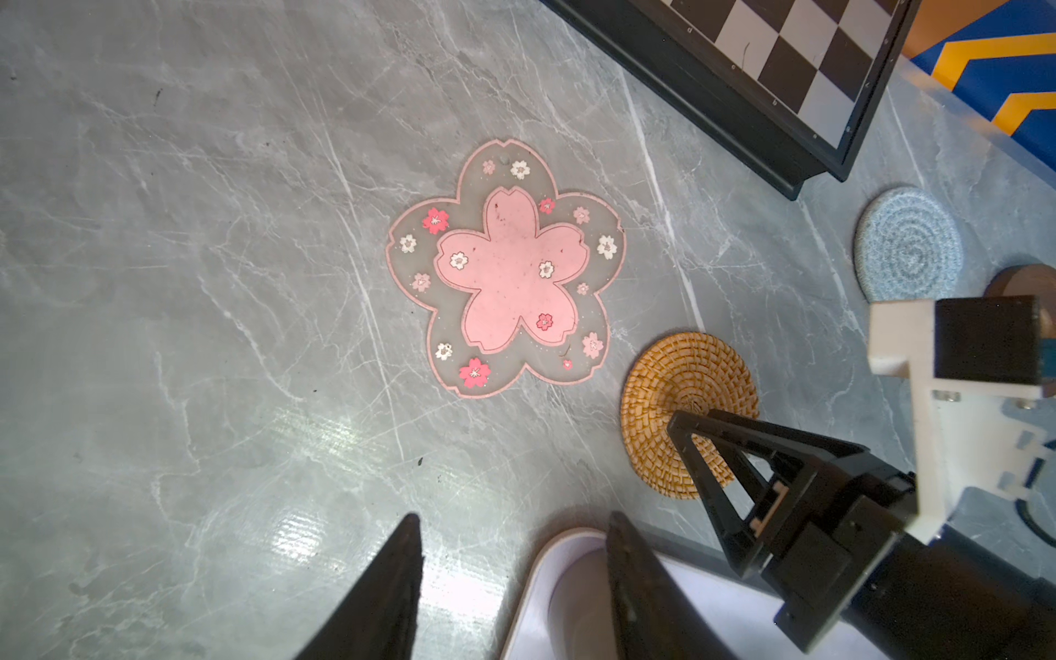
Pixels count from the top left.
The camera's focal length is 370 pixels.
- In the camera image, is the flower coaster near (507, 257) up or down from the pink flower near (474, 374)?
- up
- Getting the chequered board near (804, 47) to the pink flower means moving it which way on screen, right or left?
- left
- To put the rattan coaster near (691, 374) where the pink flower is, should it go right or left in the photo?
- left
- Which side of the rattan coaster near (691, 374) is the flower coaster near (507, 257) on in the image, left or right?
- left
- Is the flower coaster near (507, 257) less than 200 mm wide from edge to edge?
- yes
- relative to the chequered board near (804, 47), is the rattan coaster near (691, 374) down or up in the photo
- down
